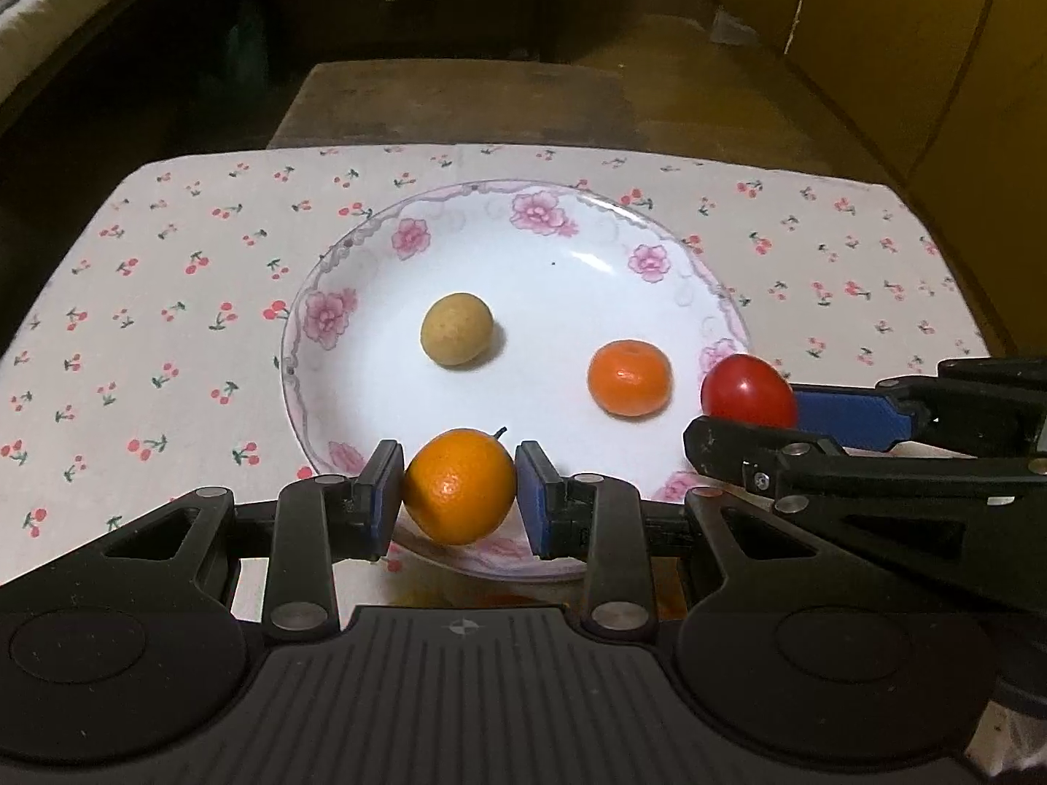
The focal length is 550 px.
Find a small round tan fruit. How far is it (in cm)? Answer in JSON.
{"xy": [458, 326], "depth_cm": 21.7}
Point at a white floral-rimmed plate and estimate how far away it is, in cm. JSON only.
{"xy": [571, 273], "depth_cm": 26.2}
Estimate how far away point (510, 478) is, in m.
0.148
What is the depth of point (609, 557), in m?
0.076
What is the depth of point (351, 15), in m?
0.848
